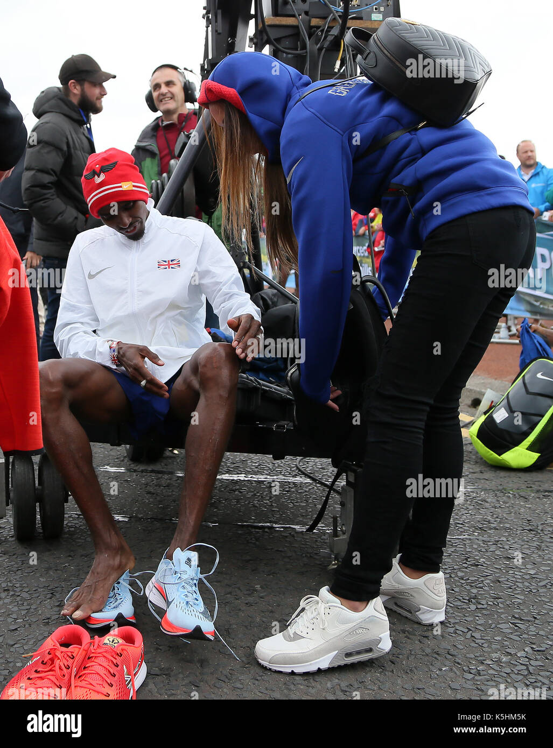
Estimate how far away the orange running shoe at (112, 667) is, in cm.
160.3
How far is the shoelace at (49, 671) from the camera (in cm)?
156.6
